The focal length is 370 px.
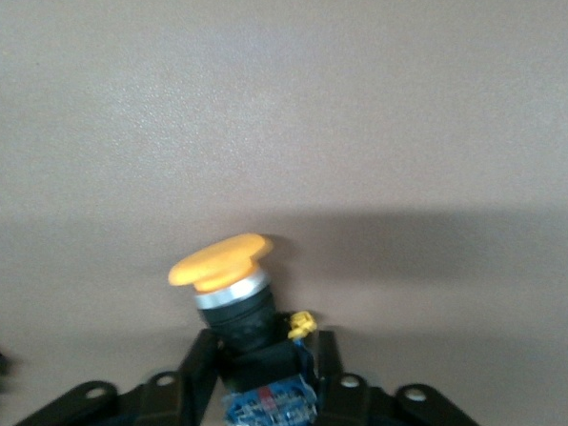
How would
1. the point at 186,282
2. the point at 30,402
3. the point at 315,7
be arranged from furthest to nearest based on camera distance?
the point at 30,402, the point at 315,7, the point at 186,282

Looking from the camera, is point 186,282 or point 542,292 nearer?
point 186,282

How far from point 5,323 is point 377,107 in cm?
19.4

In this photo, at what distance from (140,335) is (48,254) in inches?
2.18

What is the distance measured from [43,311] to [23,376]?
0.112ft

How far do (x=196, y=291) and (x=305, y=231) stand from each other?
52mm

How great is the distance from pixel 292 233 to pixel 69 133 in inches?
4.19

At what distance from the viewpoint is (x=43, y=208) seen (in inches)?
6.54

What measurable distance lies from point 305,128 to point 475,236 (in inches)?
3.35

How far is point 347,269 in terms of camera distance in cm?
15.8

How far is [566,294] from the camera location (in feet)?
0.500

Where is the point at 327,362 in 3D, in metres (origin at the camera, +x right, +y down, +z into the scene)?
(0.015, 0.052, 0.128)

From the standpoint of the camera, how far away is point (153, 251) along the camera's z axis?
0.164m

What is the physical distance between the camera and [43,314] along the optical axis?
170 mm

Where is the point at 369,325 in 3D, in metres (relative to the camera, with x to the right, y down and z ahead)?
(0.037, 0.049, 0.160)

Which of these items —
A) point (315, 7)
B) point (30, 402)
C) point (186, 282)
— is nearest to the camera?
point (186, 282)

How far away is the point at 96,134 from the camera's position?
162 mm

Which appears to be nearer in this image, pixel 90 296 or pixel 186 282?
pixel 186 282

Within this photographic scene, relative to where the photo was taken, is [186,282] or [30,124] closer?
[186,282]

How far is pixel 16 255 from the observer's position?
0.169 metres

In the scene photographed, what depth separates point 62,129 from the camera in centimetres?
16.2

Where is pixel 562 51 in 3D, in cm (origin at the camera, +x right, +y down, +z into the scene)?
(11.2, -6.5, 14.5)

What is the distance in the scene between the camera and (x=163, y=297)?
0.165 meters
